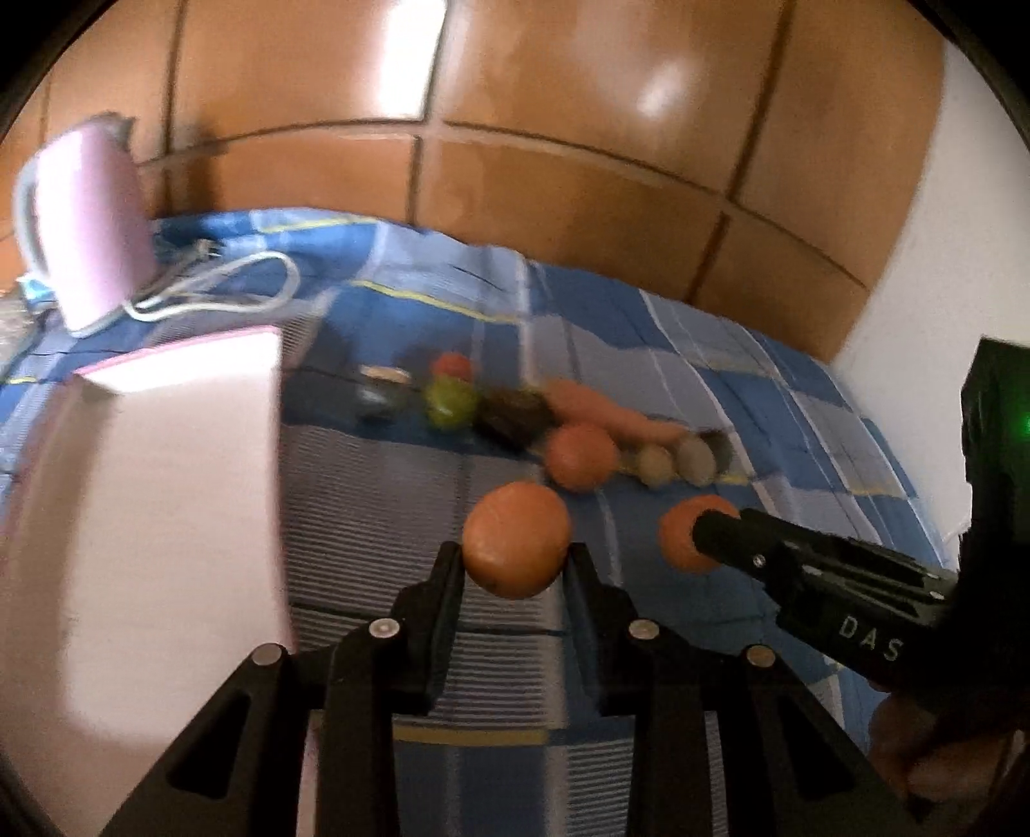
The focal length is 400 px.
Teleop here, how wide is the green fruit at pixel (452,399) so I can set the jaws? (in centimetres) 3.0 cm
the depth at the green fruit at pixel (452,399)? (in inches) 8.7 in
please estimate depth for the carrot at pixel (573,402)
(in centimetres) 24.8 cm
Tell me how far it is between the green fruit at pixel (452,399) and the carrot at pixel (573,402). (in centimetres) 7.8 cm
